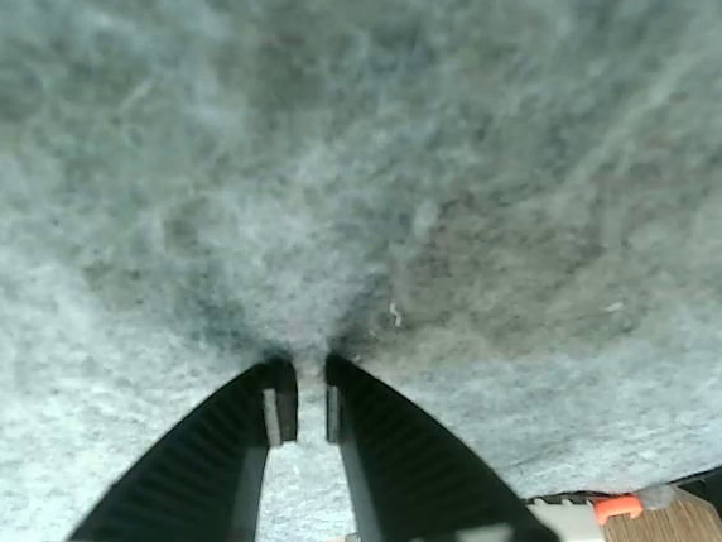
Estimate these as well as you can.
How far back from the lens is the spot at pixel (453, 384)? [cm]
The estimated depth of the spot at pixel (453, 384) from the camera is 16 centimeters.
What's the distance from my viewpoint to the spot at pixel (476, 341)? [cm]
The spot at pixel (476, 341) is at a depth of 14 centimeters.
For the spot at pixel (311, 209) and the spot at pixel (491, 353), which is farther from the camera?
Given the spot at pixel (311, 209) and the spot at pixel (491, 353), the farther one from the lens is the spot at pixel (491, 353).
